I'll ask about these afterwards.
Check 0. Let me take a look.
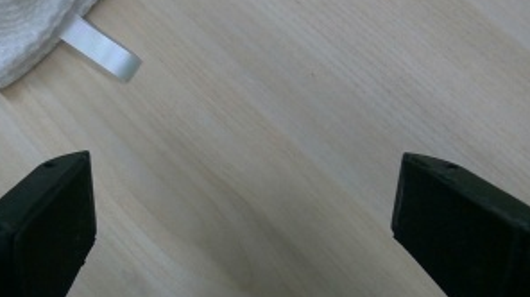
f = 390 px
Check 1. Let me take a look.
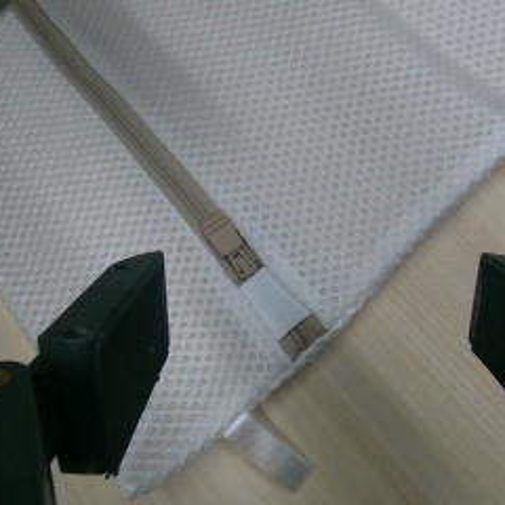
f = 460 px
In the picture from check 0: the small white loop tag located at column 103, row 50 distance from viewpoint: 0.151 m.
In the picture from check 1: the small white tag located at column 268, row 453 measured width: 0.011 m.
